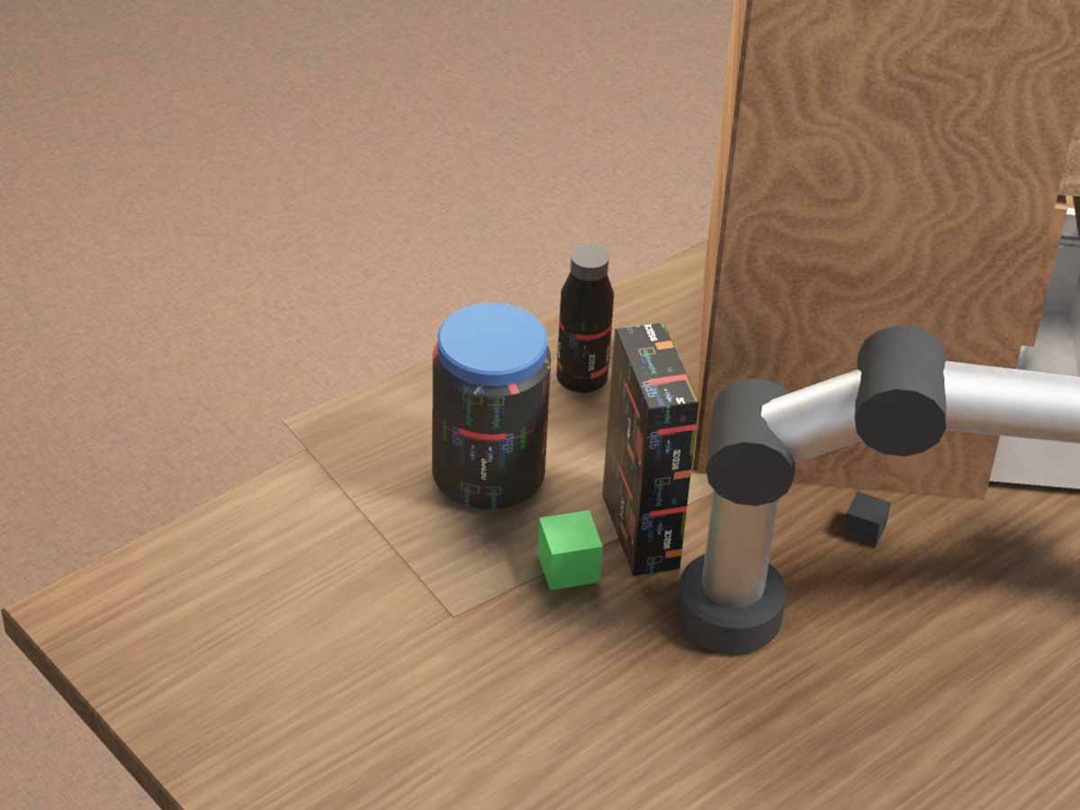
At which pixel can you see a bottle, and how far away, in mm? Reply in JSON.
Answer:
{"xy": [585, 321], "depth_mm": 1772}

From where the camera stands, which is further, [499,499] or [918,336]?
[499,499]

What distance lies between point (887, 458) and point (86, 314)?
1688 millimetres

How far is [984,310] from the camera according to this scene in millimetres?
1623

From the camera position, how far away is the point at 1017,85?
1.49m

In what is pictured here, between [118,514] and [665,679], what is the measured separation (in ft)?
4.62

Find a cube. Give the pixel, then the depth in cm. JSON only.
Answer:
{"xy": [866, 519], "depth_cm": 169.1}

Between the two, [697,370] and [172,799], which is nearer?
[172,799]

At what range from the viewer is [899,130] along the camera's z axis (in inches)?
60.06

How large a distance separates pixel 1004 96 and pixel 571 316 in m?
0.42

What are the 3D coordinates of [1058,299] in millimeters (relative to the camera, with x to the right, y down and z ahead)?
(437, -89, 1896)

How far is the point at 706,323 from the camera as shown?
5.668 feet

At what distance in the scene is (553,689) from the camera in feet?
5.22

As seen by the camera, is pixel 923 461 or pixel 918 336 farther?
pixel 923 461

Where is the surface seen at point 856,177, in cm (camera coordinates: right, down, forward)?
(21.9, -15.7, 155.5)

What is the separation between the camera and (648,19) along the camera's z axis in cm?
375.8

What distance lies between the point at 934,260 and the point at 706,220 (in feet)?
5.81

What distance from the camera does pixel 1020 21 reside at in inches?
57.50

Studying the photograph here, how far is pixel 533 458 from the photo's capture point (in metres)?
1.70
